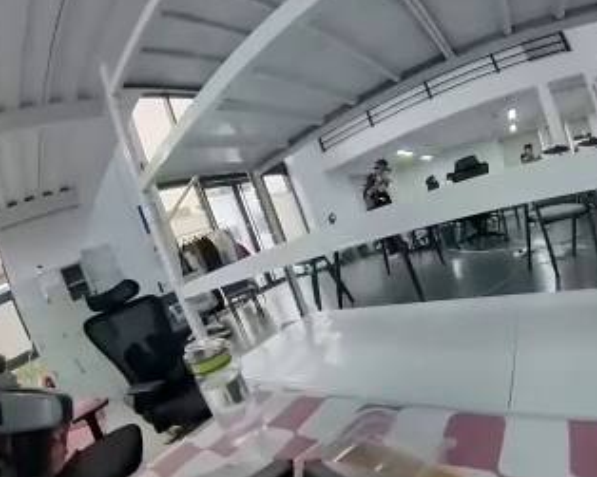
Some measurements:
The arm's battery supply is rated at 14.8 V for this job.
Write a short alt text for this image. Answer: A tilted wide-angle view of a bright workspace with white tables, black chairs and a checkered cloth in front.
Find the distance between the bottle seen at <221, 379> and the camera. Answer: Its depth is about 0.35 meters.
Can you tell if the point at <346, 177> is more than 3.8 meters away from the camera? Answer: Yes
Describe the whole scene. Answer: The tilted view shows a large indoor workspace with white walls, a white ceiling and a dark, shiny floor. A red and white checkered surface in the foreground holds a clear container with a green band and a clear plastic item, with a white tabletop beyond it. Black office chairs, clothes on a rack and a person stand out farther back.
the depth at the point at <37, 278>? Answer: Approximately 2.65 meters.
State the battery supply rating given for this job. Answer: 14.8 V
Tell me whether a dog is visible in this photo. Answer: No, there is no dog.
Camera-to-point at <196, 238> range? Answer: Approximately 4.63 meters.
